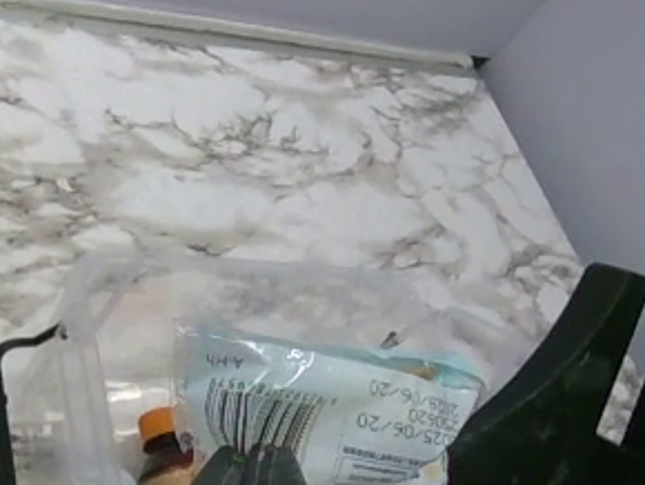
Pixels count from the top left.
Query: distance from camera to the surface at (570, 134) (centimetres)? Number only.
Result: 93.7
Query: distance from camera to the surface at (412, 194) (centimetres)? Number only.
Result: 78.3
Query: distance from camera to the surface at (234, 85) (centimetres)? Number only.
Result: 73.6
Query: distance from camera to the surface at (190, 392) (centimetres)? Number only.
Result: 14.8
